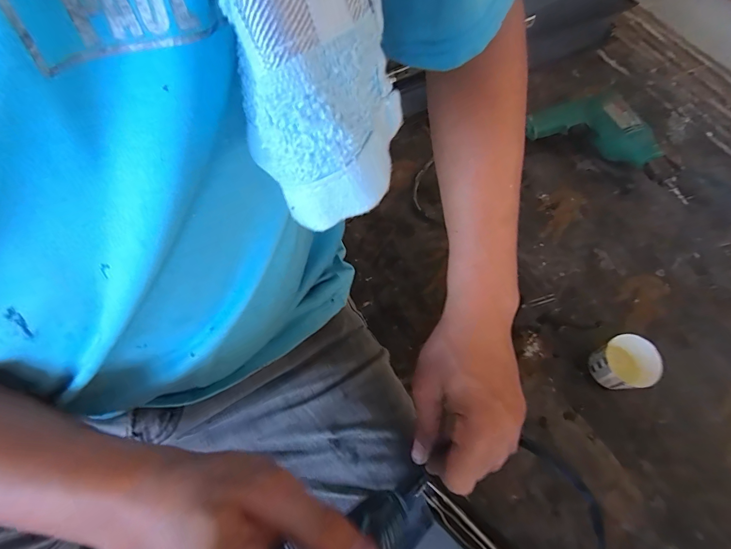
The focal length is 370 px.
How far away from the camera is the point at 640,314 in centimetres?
48.7

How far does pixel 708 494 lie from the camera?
0.402 metres

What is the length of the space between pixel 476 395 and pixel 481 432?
22 mm

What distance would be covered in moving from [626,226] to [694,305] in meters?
0.135

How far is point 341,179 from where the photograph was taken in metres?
0.130

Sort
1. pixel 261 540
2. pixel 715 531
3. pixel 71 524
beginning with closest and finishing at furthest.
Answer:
pixel 261 540 → pixel 71 524 → pixel 715 531

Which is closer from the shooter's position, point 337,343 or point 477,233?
point 477,233

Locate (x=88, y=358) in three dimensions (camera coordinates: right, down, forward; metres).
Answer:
(-0.153, 0.046, 0.203)

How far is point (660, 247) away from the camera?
0.528m

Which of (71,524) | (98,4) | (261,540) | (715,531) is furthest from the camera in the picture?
(715,531)

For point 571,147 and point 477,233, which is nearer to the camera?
point 477,233

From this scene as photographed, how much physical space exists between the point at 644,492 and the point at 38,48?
1.920ft

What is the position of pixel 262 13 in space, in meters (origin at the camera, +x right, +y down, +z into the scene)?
(-0.027, -0.069, 0.097)

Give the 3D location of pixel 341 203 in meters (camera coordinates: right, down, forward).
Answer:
(-0.009, -0.026, 0.135)

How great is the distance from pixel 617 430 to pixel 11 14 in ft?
1.881

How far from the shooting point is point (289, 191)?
5.36 inches

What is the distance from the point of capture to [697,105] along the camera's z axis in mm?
655

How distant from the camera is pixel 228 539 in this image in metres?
0.155

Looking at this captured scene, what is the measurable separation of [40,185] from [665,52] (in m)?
0.990

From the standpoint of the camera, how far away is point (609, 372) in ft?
1.373

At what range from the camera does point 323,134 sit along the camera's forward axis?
0.384 feet

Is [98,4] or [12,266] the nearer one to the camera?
[98,4]

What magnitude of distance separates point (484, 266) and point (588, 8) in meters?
0.789
